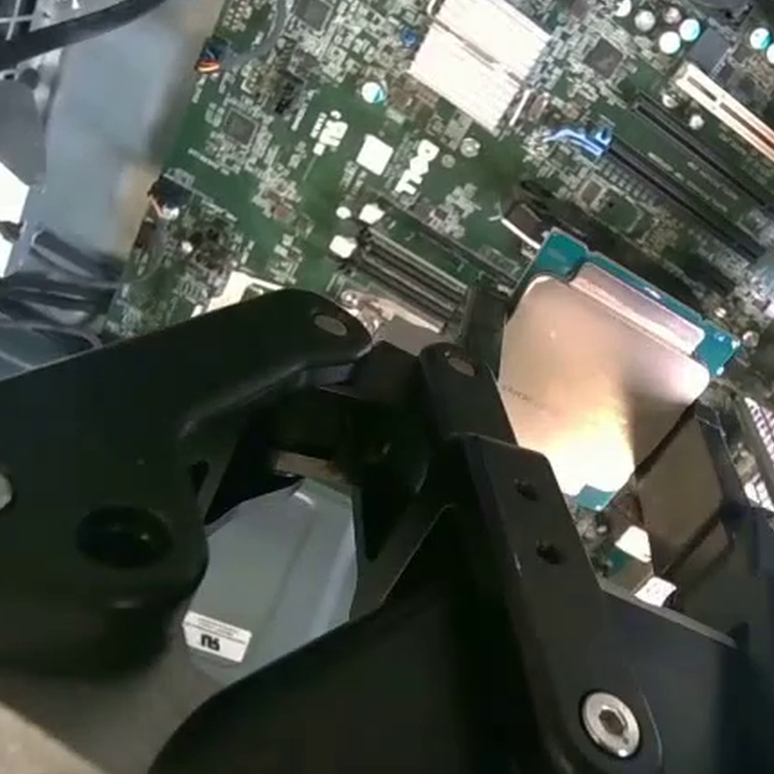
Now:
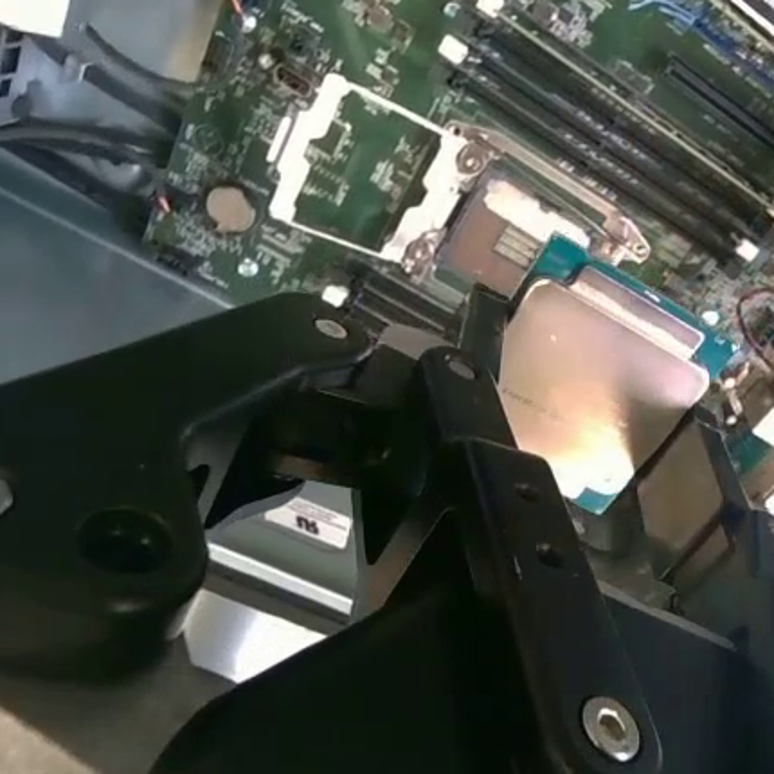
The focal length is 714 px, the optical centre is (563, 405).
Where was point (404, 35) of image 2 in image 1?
[305, 225]
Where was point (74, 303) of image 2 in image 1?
hidden
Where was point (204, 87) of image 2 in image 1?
[136, 260]
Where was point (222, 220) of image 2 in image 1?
hidden
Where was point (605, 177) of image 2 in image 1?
hidden
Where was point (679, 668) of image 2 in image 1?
on the gripper
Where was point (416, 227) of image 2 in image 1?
hidden
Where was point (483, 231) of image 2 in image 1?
hidden
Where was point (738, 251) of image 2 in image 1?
hidden
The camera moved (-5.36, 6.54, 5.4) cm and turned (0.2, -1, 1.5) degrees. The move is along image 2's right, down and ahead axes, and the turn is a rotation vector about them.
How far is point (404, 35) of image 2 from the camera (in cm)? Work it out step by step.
In image 1: (305, 225)
Lens distortion: small
With the camera's turn undone = (305, 225) rotated by (-0.2, 1, -1.5) degrees = (315, 235)
Parallax in y = 235 − 35 = 200 px
Pixels from centre = 235 − 405 = -170 px
Depth = (focal length × move down − pixels from centre × move ahead) ÷ parallax = (714 × 6.54 − (-170) × 5.4) ÷ 200 = (4669.56 − (-918)) ÷ 200 = 5587.56 ÷ 200 = 27.9 cm
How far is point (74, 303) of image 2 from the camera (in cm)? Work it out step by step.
In image 1: hidden, so can't triangulate
Depth by eye ≈ 28.1 cm
